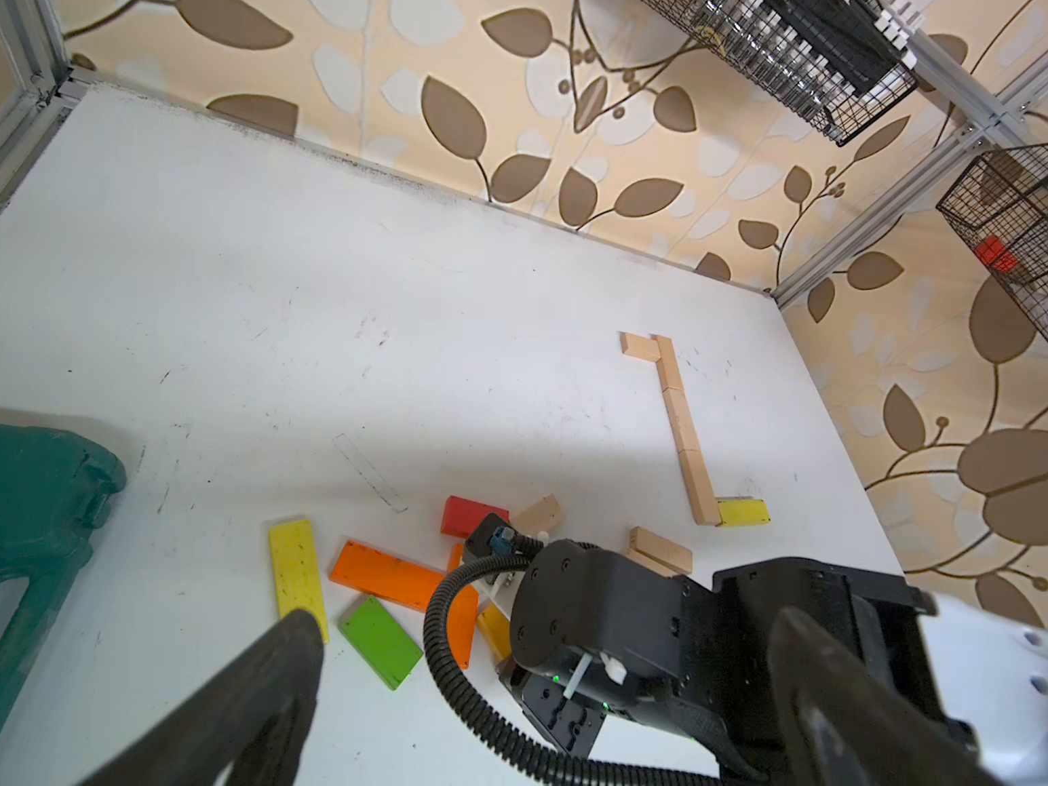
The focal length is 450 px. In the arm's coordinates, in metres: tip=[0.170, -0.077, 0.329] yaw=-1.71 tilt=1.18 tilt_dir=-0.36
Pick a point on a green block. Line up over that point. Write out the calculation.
Green block: pixel (389, 648)
Spot straight below the gripper: (339, 714)
Offset right in the picture ≈ 0.024 m
Offset up in the picture ≈ 0.038 m
Picture right, in the arm's axes = (cos(yaw), sin(yaw)) = (cos(-1.71), sin(-1.71)) = (-0.139, -0.990)
Picture up, in the arm's axes = (-sin(yaw), cos(yaw)) = (0.990, -0.139)
Move = offset right * picture right + offset up * picture up = 0.024 * (-0.139, -0.990) + 0.038 * (0.990, -0.139) = (0.034, -0.029) m
Goal = tip + move = (0.170, -0.077) + (0.034, -0.029) = (0.204, -0.106) m
Distance to move = sqrt(0.034^2 + (-0.029)^2) = 0.045 m
Already lined up (within 0.02 m)? 0.045 >= 0.02, so no
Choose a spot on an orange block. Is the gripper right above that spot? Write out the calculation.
Orange block: pixel (366, 570)
Spot straight below the gripper: (339, 714)
Offset right in the picture ≈ -0.004 m
Offset up in the picture ≈ 0.088 m
Picture right, in the arm's axes = (cos(yaw), sin(yaw)) = (cos(-1.71), sin(-1.71)) = (-0.139, -0.990)
Picture up, in the arm's axes = (-sin(yaw), cos(yaw)) = (0.990, -0.139)
Move = offset right * picture right + offset up * picture up = -0.004 * (-0.139, -0.990) + 0.088 * (0.990, -0.139) = (0.088, -0.008) m
Goal = tip + move = (0.170, -0.077) + (0.088, -0.008) = (0.258, -0.085) m
Distance to move = sqrt(0.088^2 + (-0.008)^2) = 0.088 m
Lined up (within 0.02 m)? 0.088 >= 0.02, so no
